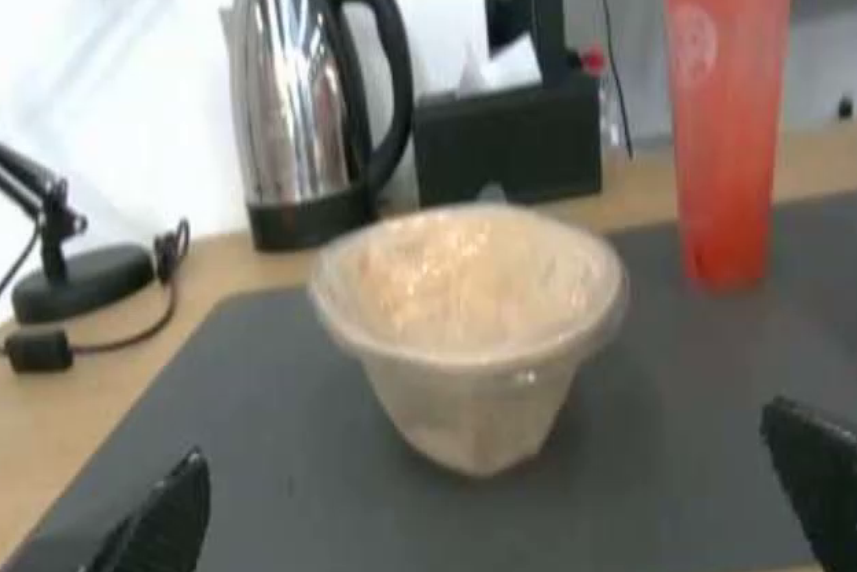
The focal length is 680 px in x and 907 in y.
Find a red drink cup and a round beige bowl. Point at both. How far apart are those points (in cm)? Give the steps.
Red drink cup: at (727, 88), depth ≈ 43.2 cm
Round beige bowl: at (469, 322), depth ≈ 43.1 cm
Difference across the image ≈ 20.1 cm
Depth difference = 43.2 − 43.1 = 0.1 cm
Distance = √(difference across the image² + depth difference²) = √(20.1² + 0.1²) = 20.1 cm
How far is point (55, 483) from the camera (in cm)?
40.7
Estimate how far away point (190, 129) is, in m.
0.899
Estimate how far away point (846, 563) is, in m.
0.104
